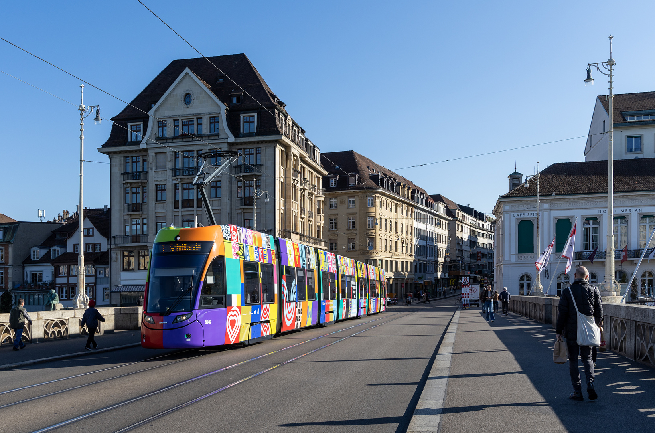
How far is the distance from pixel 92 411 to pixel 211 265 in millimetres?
6992

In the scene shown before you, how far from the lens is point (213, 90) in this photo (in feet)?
194

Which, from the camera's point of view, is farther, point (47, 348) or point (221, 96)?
point (221, 96)

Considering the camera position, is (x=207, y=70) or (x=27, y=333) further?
(x=207, y=70)

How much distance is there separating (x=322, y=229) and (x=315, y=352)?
5715 centimetres

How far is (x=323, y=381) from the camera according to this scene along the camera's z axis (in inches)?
421

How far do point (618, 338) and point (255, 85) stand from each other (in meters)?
48.7

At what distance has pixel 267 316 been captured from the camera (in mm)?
18594

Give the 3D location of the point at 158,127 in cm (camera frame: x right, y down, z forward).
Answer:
(-1545, -816, 5744)

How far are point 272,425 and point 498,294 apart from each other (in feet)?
189

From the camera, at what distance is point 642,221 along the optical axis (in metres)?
59.7

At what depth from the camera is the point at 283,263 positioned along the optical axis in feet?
67.5

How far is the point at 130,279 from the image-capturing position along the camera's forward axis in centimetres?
5744

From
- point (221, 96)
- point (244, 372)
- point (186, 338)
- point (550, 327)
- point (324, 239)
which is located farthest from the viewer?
point (324, 239)

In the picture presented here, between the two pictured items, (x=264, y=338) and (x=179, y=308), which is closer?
(x=179, y=308)

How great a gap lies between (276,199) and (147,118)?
1481 centimetres

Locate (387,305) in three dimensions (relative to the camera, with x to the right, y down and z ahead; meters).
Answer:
(6.70, 9.94, 69.94)

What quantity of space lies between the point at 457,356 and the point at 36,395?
8.26 meters

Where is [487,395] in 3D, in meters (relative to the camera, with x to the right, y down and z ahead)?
(2.24, 2.51, 8.80)

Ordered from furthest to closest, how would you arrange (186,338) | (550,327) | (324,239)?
(324,239) > (550,327) > (186,338)

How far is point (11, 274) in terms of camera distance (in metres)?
78.3

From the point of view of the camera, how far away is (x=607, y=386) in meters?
9.39

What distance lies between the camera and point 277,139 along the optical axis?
54688 mm
